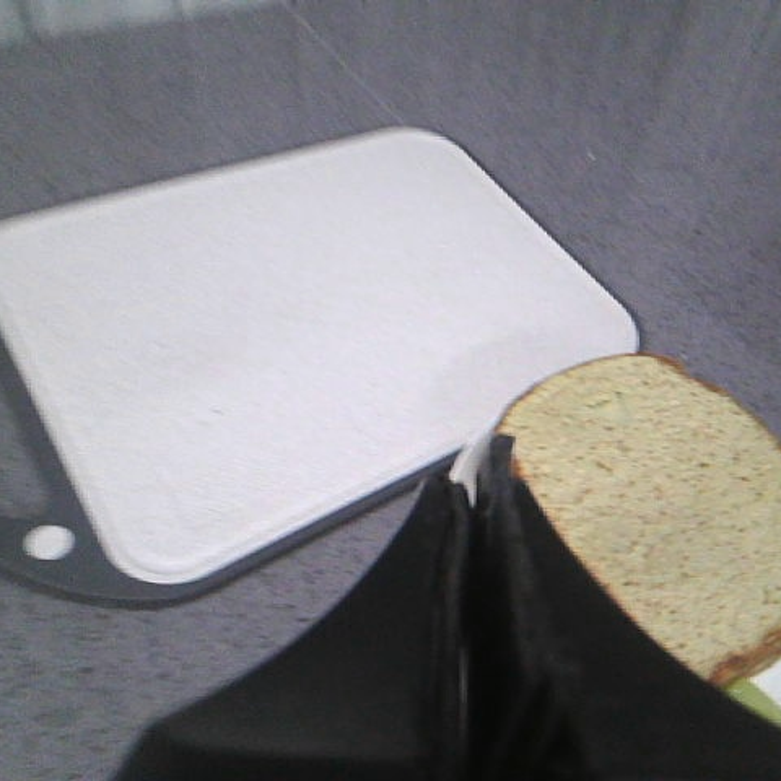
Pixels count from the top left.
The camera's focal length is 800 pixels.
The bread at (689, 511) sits 31.4 cm from the camera.
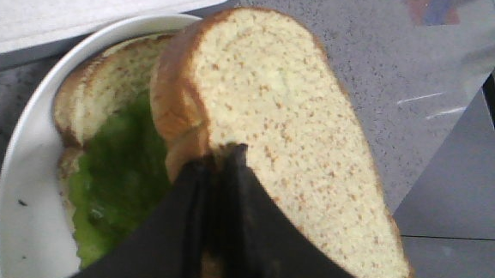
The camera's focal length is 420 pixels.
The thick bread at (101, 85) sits 16.4 cm from the camera.
